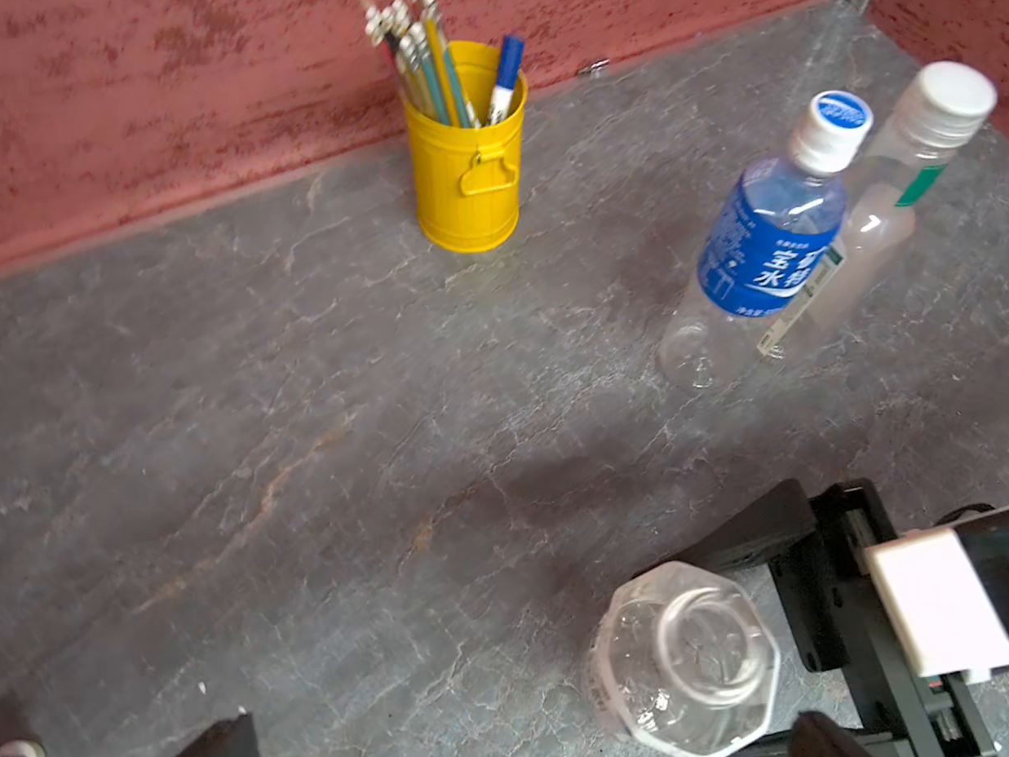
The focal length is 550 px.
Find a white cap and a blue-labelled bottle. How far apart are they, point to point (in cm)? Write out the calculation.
White cap: at (837, 121), depth ≈ 26.4 cm
Blue-labelled bottle: at (782, 213), depth ≈ 29.5 cm
Offset across the image ≈ 3.2 cm
Depth offset = 29.5 - 26.4 = 3.1 cm
Total distance = sqrt(offset across the image^2 + depth offset^2) = sqrt(3.2^2 + 3.1^2) = 4.5 cm
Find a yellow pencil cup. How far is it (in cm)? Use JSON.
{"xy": [462, 161], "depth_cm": 40.6}
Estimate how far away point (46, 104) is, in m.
0.409
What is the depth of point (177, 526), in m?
0.375
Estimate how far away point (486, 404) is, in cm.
42.6
